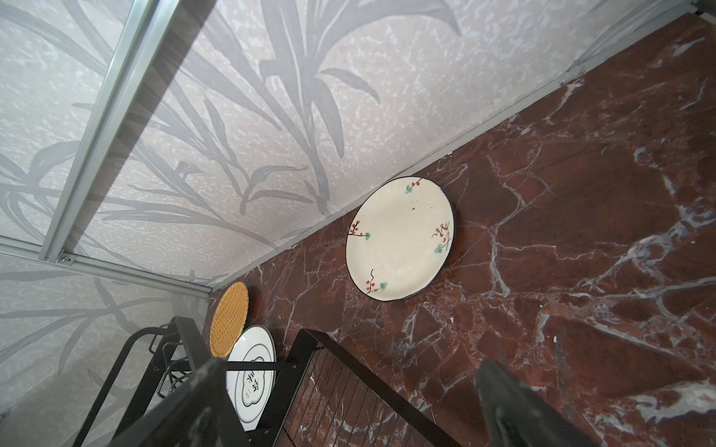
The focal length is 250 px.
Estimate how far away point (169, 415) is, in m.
0.067
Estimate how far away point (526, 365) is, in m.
0.260
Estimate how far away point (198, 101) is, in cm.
37.3
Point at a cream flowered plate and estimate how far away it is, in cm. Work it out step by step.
Position in the image: (399, 243)
Endpoints: (365, 293), (434, 183)
Apparent span = √((434 − 365)² + (293 − 183)²) = 130 px
Actual span ≈ 19.6 cm
Distance from the camera = focal length × actual span / apparent span = 250 × 19.6 / 130 = 37.7 cm
